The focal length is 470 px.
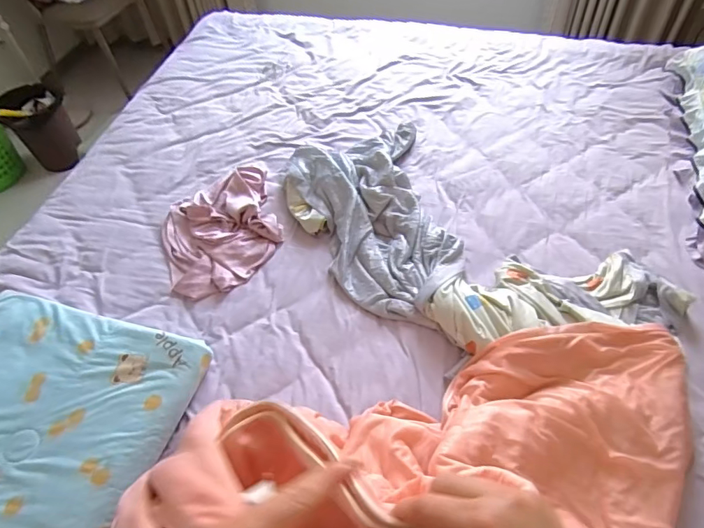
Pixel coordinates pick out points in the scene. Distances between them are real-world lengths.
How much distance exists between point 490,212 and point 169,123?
103.7 centimetres

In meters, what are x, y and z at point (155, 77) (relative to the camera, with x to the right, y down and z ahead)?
(-0.677, -0.646, 1.749)

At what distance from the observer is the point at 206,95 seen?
164.8 cm

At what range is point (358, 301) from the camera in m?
1.041

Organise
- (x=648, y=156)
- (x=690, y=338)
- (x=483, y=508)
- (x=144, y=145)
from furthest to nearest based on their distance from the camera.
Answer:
(x=144, y=145) → (x=648, y=156) → (x=690, y=338) → (x=483, y=508)

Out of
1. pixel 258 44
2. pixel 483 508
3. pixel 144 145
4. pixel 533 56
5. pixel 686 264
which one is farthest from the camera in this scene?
pixel 258 44

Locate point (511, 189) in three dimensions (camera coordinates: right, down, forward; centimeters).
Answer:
(43.5, -20.1, 126.1)

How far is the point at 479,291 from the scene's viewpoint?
0.978 meters

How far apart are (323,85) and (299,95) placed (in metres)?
0.093

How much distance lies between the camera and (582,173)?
50.36 inches

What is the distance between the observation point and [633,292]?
988 millimetres

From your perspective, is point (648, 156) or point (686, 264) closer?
point (686, 264)

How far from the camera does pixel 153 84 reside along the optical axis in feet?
5.545

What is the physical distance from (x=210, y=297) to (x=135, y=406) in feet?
0.993

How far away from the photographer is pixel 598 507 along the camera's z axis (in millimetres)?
693

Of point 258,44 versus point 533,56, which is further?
point 258,44

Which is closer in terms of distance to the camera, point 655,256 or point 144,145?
point 655,256

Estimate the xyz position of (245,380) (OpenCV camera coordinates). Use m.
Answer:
(-0.210, 0.234, 0.953)

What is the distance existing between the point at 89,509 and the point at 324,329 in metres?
0.502

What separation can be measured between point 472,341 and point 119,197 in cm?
103.1

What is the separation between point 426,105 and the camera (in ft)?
4.966

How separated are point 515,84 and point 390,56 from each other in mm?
453

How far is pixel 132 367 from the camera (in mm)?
895
